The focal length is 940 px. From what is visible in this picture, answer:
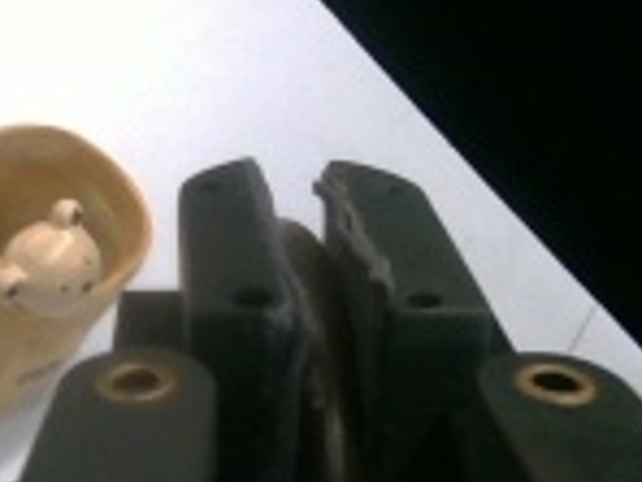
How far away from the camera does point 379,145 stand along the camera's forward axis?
0.594 m

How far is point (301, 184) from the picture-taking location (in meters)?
0.523

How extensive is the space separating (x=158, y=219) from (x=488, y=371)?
0.367 metres

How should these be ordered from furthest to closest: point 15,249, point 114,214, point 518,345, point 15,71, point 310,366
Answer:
point 518,345 > point 15,71 > point 114,214 > point 15,249 > point 310,366

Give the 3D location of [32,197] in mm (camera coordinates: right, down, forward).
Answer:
(-103, -15, 329)

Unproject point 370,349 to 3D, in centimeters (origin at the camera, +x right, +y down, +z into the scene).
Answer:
(0.5, 1.1, 9.1)

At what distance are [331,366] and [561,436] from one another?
2.6cm

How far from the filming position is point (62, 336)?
296 mm

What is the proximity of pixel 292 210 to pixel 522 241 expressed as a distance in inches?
7.75

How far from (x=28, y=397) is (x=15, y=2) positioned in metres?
0.219

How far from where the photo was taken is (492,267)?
0.595 meters

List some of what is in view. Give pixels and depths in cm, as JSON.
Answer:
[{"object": "little tan figurine", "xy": [45, 258], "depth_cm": 25.7}]

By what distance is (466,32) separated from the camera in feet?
3.518

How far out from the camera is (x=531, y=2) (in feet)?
3.414

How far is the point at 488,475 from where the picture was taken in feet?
0.257

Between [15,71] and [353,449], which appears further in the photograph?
[15,71]

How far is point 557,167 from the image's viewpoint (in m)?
1.131

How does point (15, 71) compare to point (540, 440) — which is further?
point (15, 71)
